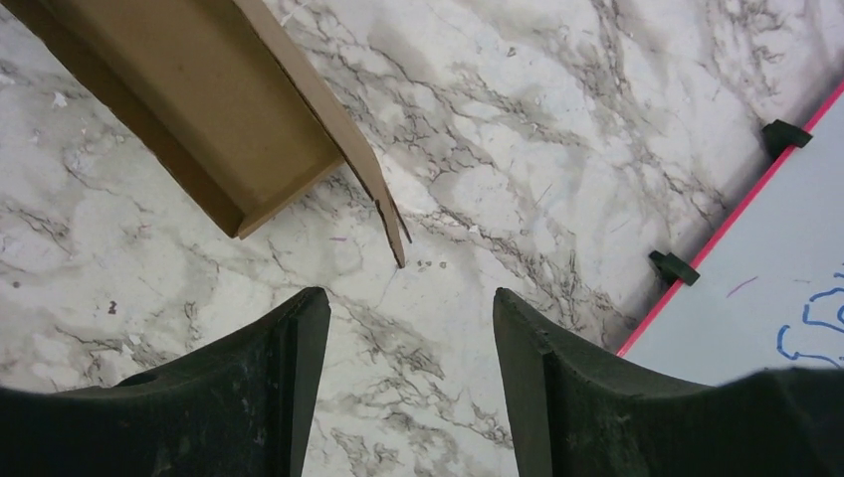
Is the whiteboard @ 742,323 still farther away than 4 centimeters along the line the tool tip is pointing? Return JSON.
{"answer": true}
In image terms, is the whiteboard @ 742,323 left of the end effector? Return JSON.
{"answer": false}
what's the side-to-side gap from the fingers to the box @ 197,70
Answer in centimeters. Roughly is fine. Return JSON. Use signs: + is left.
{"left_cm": 13}
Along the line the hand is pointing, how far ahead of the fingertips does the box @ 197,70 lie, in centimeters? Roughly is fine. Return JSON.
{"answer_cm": 17}
